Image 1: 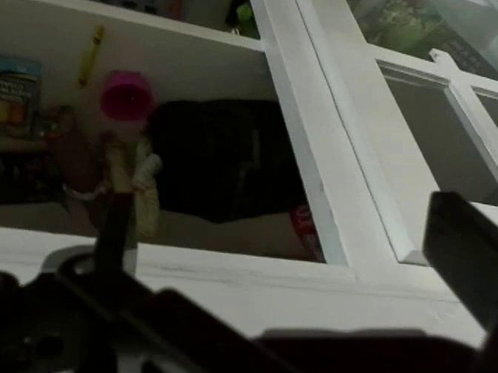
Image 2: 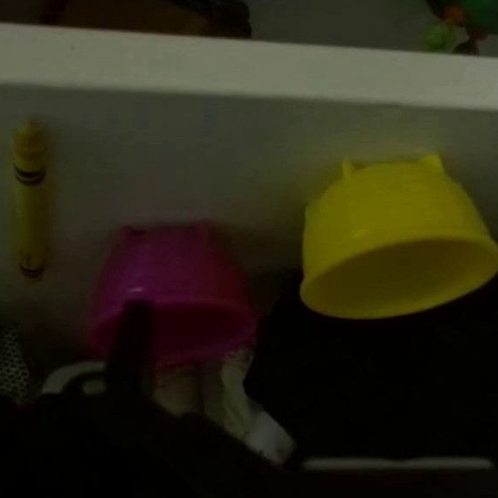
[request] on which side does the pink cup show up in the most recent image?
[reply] left
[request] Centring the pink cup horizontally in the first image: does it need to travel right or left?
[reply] right
